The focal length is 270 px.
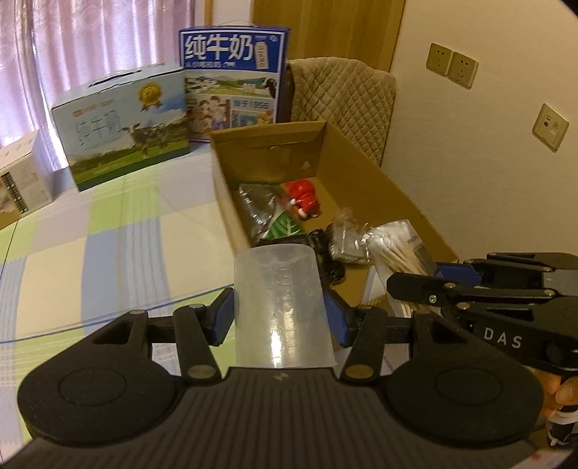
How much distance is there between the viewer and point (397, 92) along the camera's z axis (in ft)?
2.505

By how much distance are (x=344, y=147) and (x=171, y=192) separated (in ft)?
1.064

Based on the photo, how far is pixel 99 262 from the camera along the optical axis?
35.7 cm

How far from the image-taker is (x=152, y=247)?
390 mm

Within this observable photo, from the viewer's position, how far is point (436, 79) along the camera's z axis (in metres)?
0.614

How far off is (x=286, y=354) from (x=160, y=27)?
143.3cm

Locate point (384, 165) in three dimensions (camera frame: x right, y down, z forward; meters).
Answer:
(0.387, -0.241, 0.937)

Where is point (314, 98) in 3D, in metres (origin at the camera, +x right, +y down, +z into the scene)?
(0.089, -0.353, 0.659)

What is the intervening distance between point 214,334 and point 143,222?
388mm

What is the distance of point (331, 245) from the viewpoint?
378 millimetres

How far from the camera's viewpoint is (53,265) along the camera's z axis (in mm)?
334

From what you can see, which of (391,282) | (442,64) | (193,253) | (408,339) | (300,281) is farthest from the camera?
(442,64)

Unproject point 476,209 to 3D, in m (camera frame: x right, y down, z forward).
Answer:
(0.572, -0.062, 0.636)

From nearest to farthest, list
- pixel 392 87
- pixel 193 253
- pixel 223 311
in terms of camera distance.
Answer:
1. pixel 223 311
2. pixel 193 253
3. pixel 392 87

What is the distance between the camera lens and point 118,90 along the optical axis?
1.241 ft

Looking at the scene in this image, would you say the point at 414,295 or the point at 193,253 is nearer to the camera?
the point at 414,295

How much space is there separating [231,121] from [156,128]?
0.168 m

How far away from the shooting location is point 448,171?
69.8cm

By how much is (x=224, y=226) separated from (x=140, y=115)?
0.930ft

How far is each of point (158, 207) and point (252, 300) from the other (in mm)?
382

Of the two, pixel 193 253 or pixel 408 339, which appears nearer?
pixel 408 339

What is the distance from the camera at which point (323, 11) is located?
0.525 m

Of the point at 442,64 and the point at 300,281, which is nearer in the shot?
the point at 300,281
